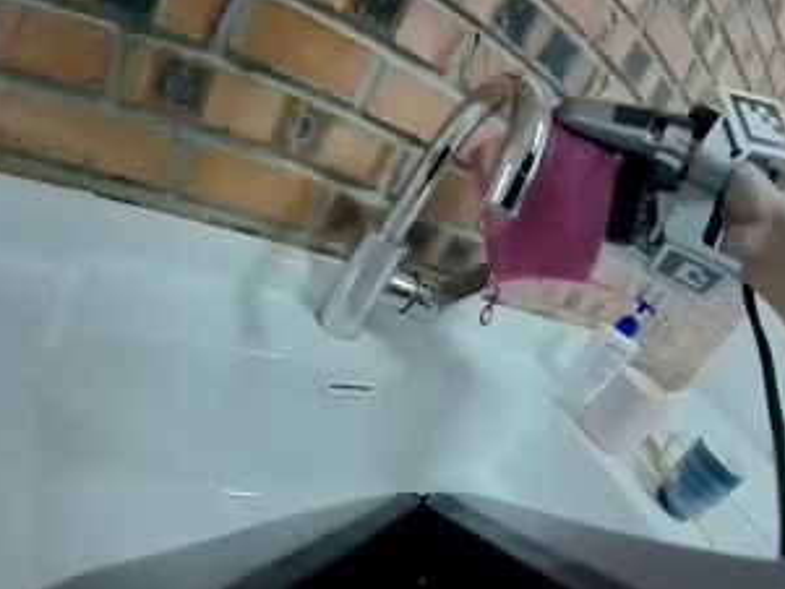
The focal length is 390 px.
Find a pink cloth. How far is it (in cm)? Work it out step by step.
Location: (556, 235)
Opposite edges: (533, 276), (563, 128)
Size in the image = √((563 - 533)² + (276 - 128)²) = 151 px
True size ≈ 12.4 cm
Distance = focal length · true size / size in the image = 390 · 12.4 / 151 = 32.0 cm
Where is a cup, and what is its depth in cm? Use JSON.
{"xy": [700, 480], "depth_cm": 36.3}
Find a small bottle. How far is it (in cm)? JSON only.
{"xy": [608, 350], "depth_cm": 49.6}
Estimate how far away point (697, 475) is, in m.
0.367
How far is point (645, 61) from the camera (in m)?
0.393
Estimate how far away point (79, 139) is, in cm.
25.0
